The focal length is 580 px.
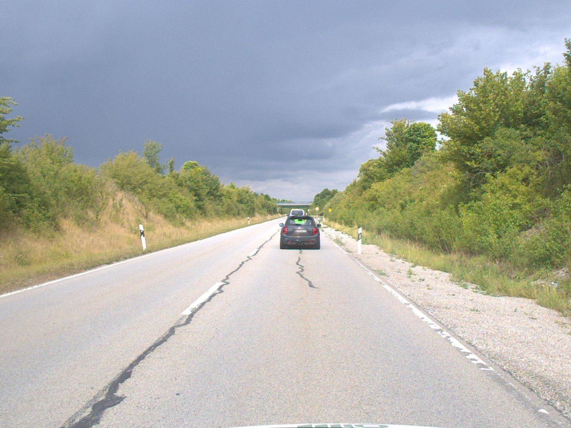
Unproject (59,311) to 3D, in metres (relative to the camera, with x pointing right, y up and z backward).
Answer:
(-3.49, -1.44, -9.08)

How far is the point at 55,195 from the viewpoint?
27097mm

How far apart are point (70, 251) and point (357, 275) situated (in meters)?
12.8

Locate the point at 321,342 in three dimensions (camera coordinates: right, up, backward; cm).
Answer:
(43, -148, -696)

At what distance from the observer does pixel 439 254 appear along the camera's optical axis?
72.8 feet

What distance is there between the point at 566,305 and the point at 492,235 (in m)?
6.93

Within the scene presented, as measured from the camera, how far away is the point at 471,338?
7.07m

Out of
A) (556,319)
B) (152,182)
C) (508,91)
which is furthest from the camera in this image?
(152,182)

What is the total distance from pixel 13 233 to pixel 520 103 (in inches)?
775

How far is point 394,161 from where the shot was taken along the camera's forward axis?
190ft

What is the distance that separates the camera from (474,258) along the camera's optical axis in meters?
17.9

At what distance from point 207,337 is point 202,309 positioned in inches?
80.8

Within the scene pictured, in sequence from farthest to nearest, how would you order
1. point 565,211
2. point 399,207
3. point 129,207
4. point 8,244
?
1. point 129,207
2. point 399,207
3. point 8,244
4. point 565,211

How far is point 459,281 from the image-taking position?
49.0 ft

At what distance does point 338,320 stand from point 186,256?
12.7m

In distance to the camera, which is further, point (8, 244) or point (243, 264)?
point (8, 244)

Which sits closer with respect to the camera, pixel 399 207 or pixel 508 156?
pixel 508 156

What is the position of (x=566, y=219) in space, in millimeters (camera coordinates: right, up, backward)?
(6811, -135, -13660)

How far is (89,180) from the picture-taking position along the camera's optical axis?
3219 cm

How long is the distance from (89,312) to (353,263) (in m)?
10.3

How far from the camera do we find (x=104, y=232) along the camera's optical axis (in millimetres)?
29450

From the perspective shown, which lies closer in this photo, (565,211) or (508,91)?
(565,211)

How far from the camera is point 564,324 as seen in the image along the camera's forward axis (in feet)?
30.5
